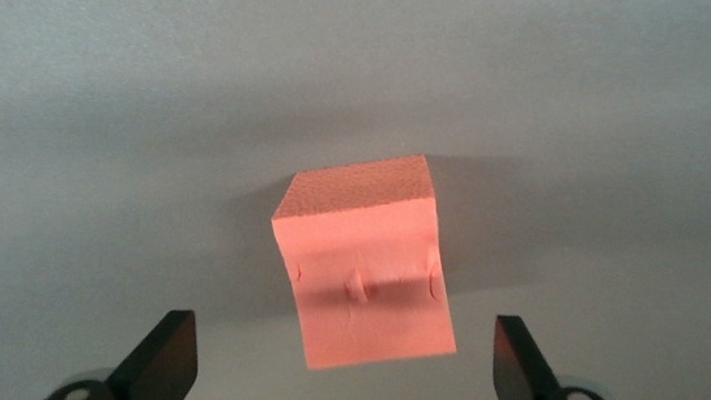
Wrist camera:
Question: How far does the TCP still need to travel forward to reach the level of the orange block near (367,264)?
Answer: 12 mm along the approach axis.

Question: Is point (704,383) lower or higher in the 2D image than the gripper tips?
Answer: Point (704,383) is lower in the 2D image.

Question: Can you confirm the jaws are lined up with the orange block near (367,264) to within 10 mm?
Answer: no

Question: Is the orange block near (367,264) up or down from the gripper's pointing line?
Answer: Go up.

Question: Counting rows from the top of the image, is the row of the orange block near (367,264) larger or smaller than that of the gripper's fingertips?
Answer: The row number is smaller for the orange block near (367,264).

